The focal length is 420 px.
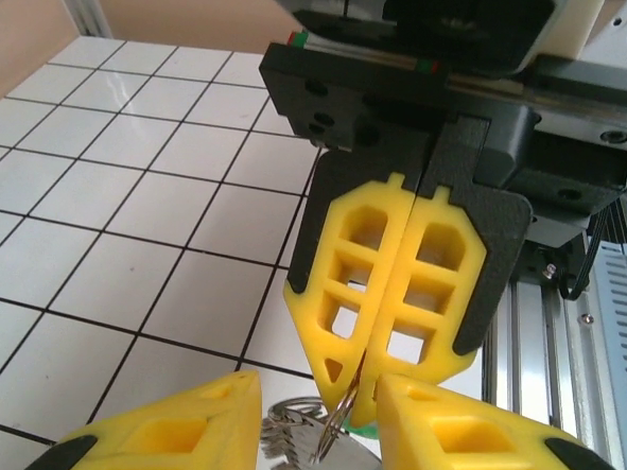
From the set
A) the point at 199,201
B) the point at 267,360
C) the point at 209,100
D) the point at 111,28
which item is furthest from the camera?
the point at 111,28

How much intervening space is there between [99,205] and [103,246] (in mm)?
65

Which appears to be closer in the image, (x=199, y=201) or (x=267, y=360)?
(x=267, y=360)

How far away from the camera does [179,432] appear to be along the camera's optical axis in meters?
0.072

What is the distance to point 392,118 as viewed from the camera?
11.0 cm

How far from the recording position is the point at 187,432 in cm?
7.2

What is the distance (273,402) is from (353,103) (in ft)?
0.927

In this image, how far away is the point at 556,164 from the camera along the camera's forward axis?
0.116 metres

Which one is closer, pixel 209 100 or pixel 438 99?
pixel 438 99

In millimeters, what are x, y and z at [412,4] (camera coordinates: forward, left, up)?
(71, -17, 39)

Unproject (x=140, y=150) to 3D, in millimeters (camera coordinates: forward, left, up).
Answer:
(539, 223, 109)

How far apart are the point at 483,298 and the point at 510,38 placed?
56mm

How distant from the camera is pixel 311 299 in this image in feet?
0.357

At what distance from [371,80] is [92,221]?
17.49 inches

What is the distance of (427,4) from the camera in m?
0.069

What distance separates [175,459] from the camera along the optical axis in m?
0.059

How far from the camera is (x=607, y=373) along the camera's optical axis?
1.109ft

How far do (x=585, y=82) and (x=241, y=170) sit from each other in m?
0.440

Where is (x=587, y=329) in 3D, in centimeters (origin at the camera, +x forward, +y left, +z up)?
(36.3, -23.9, -8.3)

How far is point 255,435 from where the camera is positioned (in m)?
0.086

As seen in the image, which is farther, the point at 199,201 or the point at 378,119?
the point at 199,201

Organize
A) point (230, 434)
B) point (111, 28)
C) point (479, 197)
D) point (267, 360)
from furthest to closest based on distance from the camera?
1. point (111, 28)
2. point (267, 360)
3. point (479, 197)
4. point (230, 434)

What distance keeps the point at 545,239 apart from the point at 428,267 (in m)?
0.069
